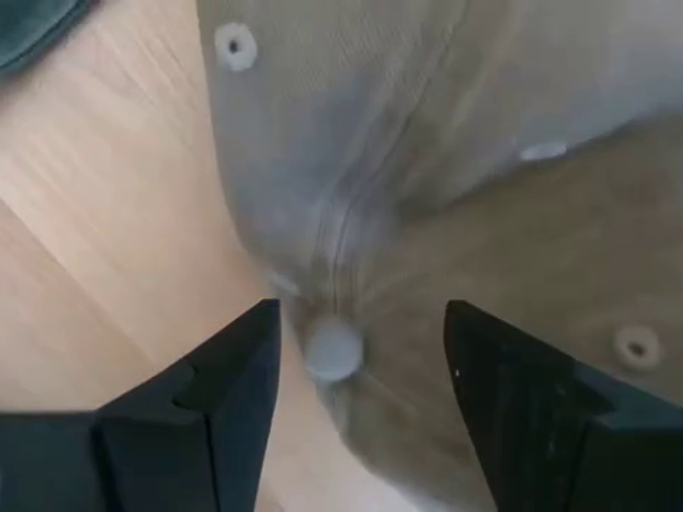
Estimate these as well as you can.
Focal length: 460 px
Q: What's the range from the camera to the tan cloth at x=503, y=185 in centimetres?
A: ~12.7 centimetres
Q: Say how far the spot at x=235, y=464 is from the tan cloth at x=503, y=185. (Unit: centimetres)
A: ~9.6 centimetres
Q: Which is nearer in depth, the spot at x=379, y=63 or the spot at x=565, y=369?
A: The spot at x=565, y=369
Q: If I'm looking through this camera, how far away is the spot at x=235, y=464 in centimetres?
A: ~7.7 centimetres
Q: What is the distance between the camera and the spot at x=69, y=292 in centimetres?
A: ~11.8 centimetres
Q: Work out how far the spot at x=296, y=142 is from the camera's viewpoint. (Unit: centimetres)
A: ~11.9 centimetres
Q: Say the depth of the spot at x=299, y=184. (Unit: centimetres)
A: ~12.2 centimetres
